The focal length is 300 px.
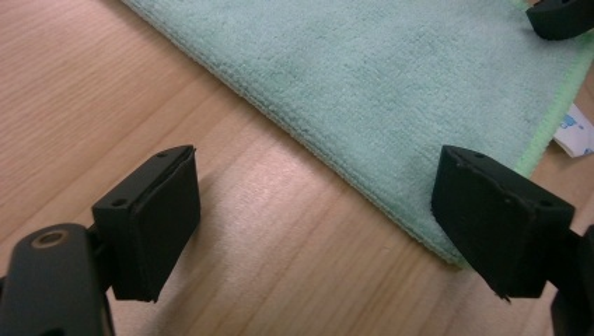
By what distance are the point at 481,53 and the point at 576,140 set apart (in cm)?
4.8

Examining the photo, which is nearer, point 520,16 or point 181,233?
point 181,233

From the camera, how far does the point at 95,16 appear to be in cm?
13.2

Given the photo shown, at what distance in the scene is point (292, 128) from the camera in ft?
0.33

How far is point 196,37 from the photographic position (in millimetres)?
111

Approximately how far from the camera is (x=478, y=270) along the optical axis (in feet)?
0.23

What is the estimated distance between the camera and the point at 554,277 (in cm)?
5.9

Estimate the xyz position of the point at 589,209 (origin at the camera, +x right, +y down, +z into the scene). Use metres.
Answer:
(0.102, 0.015, 0.105)

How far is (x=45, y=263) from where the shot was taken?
0.178ft

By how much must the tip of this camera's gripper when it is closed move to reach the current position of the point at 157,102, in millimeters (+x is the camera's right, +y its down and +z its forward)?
(-64, -31, 4)

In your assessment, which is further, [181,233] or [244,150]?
[244,150]

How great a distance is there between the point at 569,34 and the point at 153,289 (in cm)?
17.0

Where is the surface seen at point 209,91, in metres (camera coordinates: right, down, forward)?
(-0.034, -0.030, 0.119)

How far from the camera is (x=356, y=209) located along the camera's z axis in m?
0.10

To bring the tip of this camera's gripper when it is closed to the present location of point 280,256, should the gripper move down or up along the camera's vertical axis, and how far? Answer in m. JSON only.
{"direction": "down", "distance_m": 0.022}

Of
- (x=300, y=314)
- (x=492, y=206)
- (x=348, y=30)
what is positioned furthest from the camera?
(x=348, y=30)

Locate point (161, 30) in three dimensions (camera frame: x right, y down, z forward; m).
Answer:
(-0.056, -0.058, 0.126)

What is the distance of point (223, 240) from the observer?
97 mm

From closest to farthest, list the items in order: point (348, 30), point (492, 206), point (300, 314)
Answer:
1. point (492, 206)
2. point (300, 314)
3. point (348, 30)

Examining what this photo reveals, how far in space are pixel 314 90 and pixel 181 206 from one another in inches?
2.21

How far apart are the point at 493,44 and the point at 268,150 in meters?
0.10

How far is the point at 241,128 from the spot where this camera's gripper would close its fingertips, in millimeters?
37

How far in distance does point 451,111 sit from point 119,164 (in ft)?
0.38

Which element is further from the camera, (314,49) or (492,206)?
(314,49)

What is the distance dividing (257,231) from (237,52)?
0.200 feet

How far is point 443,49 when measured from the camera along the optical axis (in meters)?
0.11

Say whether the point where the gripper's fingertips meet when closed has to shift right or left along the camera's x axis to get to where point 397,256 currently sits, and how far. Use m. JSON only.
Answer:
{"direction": "right", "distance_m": 0.022}
